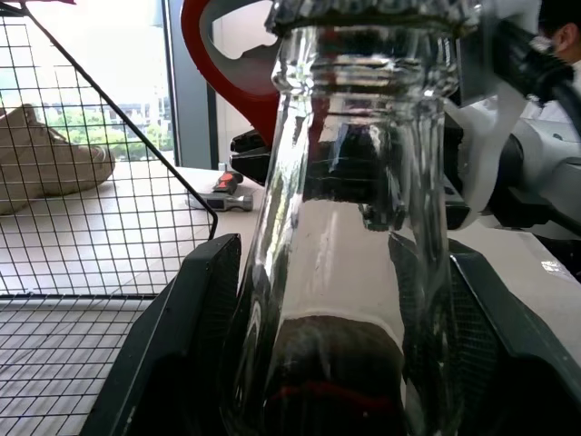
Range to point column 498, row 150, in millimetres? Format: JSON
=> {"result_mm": 154}
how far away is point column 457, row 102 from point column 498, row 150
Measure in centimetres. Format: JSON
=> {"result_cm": 2.8}
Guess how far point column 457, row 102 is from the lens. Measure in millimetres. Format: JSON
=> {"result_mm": 153}
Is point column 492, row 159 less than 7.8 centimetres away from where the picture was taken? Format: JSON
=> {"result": false}
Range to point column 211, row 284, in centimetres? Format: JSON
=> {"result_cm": 7.1}
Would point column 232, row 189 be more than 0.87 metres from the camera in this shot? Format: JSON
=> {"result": false}
